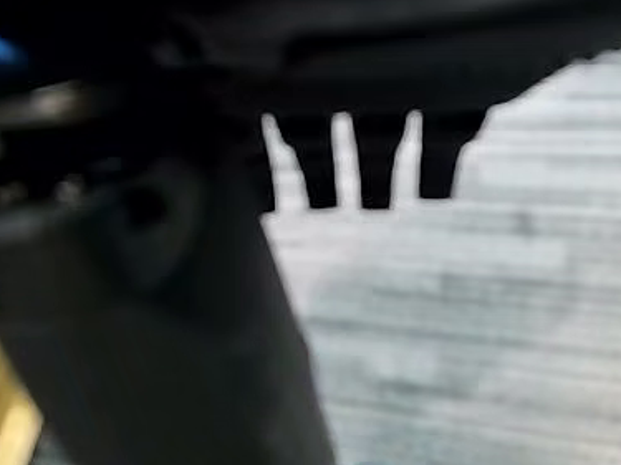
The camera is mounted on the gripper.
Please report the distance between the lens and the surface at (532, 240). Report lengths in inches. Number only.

22.7

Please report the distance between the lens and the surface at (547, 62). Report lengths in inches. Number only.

2.4

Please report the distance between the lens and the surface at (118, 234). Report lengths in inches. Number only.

2.9

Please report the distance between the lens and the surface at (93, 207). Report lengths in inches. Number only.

2.8

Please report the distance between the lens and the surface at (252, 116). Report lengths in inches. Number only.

3.0

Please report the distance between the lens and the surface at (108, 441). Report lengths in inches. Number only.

3.6

